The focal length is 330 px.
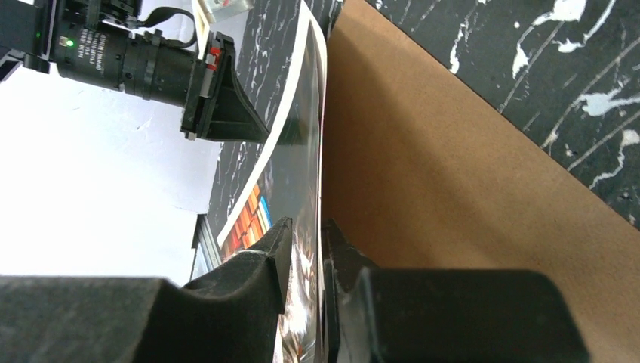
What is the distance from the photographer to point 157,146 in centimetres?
53.5

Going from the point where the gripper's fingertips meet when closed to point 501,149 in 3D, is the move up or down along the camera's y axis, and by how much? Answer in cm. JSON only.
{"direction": "up", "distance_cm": 3.6}

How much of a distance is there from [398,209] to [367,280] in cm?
18.8

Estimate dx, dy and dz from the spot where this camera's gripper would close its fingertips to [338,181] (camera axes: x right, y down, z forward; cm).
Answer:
(2.3, -2.1, 12.8)

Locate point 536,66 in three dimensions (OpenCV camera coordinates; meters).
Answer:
(0.102, -0.056, 0.153)

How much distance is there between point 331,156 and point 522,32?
6.47 inches

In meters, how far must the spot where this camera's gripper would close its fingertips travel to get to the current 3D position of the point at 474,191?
0.096

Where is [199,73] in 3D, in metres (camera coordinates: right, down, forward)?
(-0.110, -0.101, 0.297)

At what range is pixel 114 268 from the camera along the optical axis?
0.634 meters

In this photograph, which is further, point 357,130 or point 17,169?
point 17,169

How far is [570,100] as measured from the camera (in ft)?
0.466

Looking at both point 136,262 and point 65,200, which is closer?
point 65,200

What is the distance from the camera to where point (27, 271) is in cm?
55.5

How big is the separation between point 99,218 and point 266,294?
0.599m

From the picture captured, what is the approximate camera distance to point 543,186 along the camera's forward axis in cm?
14.9

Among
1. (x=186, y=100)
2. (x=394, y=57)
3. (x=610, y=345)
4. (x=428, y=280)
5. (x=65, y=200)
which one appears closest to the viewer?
(x=428, y=280)

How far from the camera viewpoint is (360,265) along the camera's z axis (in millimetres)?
88

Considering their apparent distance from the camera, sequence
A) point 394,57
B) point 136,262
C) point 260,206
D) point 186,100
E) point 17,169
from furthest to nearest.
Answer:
point 136,262, point 17,169, point 260,206, point 186,100, point 394,57

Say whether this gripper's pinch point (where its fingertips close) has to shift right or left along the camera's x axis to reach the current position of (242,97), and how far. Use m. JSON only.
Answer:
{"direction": "left", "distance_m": 0.073}

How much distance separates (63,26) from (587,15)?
0.349 metres

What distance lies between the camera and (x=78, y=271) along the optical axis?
0.599m

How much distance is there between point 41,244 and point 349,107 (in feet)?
1.914

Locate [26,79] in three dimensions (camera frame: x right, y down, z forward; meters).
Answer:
(-0.375, -0.135, 0.412)

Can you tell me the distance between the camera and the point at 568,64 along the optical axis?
0.469 feet

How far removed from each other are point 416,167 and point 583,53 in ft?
0.324

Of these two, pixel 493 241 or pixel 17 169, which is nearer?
pixel 493 241

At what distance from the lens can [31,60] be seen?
0.260 m
